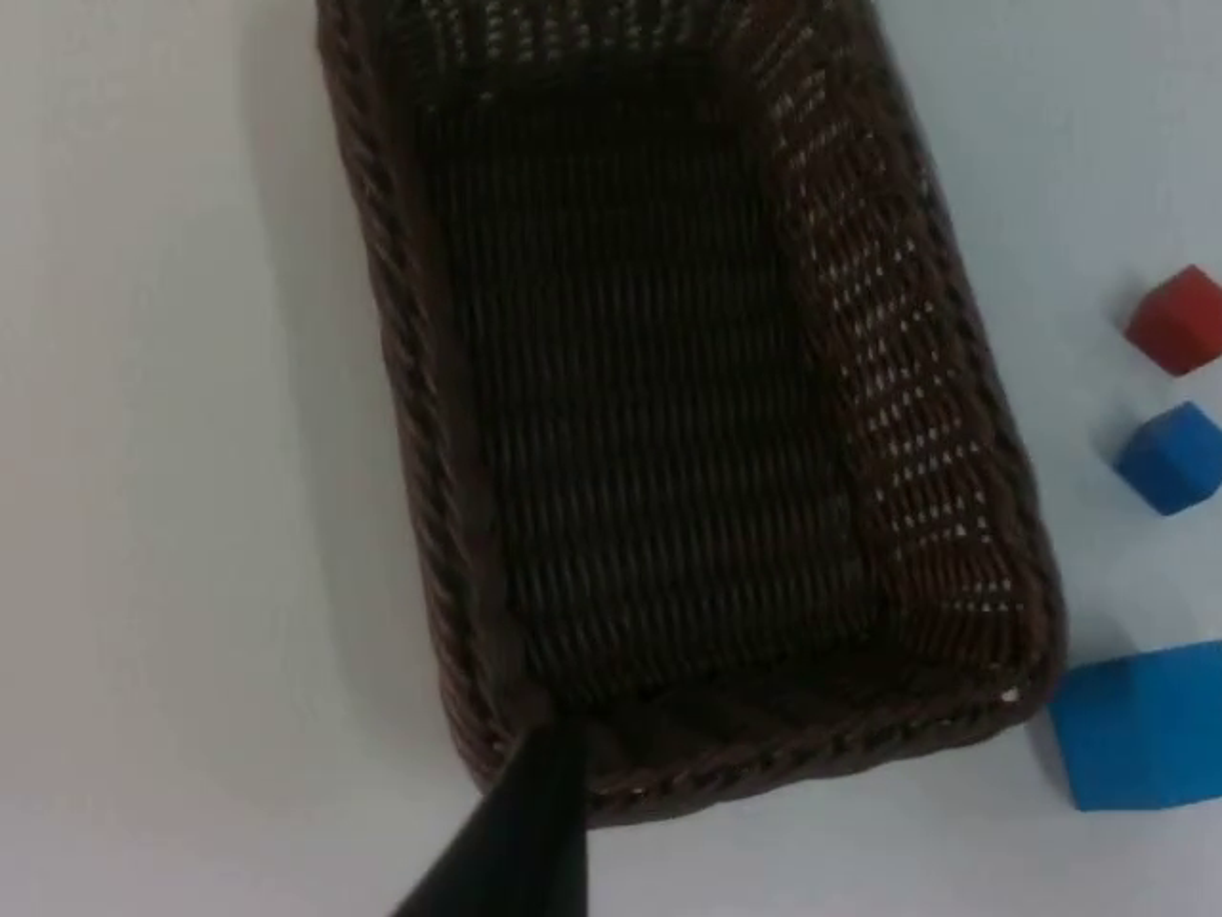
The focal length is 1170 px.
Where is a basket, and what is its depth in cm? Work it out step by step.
Pixel: (955, 365)
Endpoints: (399, 427), (977, 316)
Apparent size = sqrt((977 - 399)**2 + (427 - 316)**2) = 589 px
Physical size ~ 18.9 cm
Depth = focal length * physical size / apparent size = 1170 * 18.9 / 589 = 37.5 cm
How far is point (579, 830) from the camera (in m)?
0.14
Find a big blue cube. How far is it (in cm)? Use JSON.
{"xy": [1144, 726], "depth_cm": 40.0}
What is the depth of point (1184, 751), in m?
0.40
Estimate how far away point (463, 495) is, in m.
0.33
